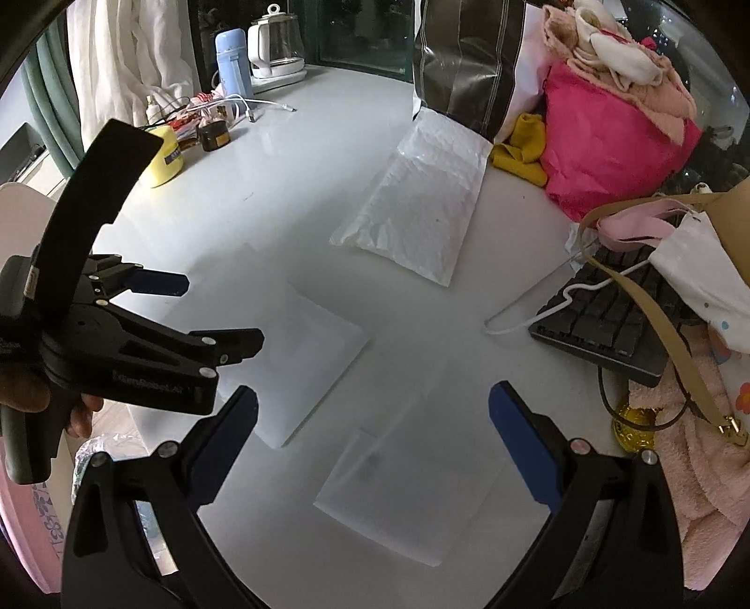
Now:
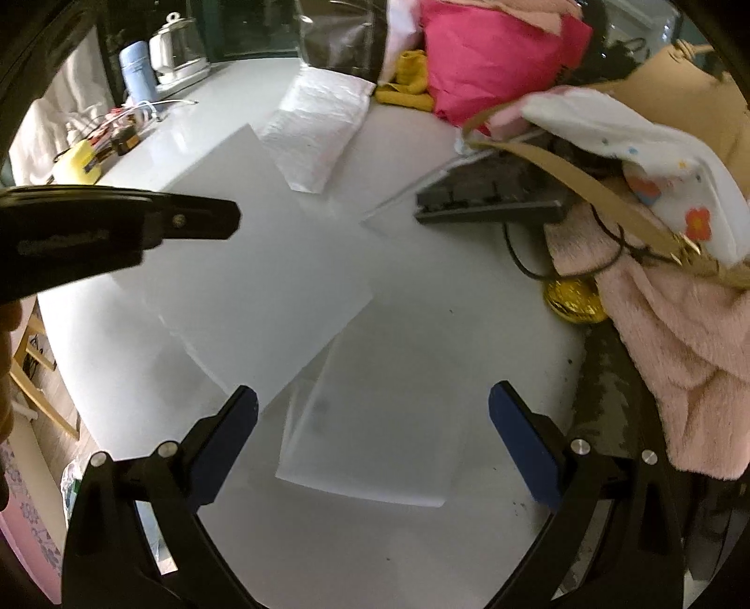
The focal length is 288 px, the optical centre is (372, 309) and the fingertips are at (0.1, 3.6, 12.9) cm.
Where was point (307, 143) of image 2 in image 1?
[436, 217]
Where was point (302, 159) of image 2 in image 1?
[431, 237]
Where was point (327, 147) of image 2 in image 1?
[455, 226]
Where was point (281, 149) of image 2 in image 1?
[408, 219]
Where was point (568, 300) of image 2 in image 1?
[628, 429]
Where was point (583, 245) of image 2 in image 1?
[657, 388]
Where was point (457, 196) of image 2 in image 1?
[576, 332]
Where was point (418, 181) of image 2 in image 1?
[535, 286]
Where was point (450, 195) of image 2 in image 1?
[570, 327]
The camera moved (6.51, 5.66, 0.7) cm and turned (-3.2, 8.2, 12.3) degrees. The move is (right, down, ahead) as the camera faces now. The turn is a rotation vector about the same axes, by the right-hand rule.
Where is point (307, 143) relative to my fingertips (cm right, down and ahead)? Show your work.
Match in image 1: (436, 217)
Lens distortion: too large to triangulate
Depth by eye ≈ 24.4 cm
Right of the camera ≈ -6.4 cm
Down from the camera ≈ -16.4 cm
Offset = (right, down, depth) - fingertips = (-6.4, -16.4, 24.4) - (0.1, 3.6, 12.9) = (-6.5, -20.0, 11.5) cm
Between the fingers? no
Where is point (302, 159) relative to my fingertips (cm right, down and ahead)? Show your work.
Match in image 1: (431, 237)
Lens distortion: too large to triangulate
Depth by eye ≈ 23.3 cm
Right of the camera ≈ -6.4 cm
Down from the camera ≈ -13.9 cm
Offset = (right, down, depth) - fingertips = (-6.4, -13.9, 23.3) - (0.1, 3.6, 12.9) = (-6.5, -17.5, 10.4) cm
Between the fingers? no
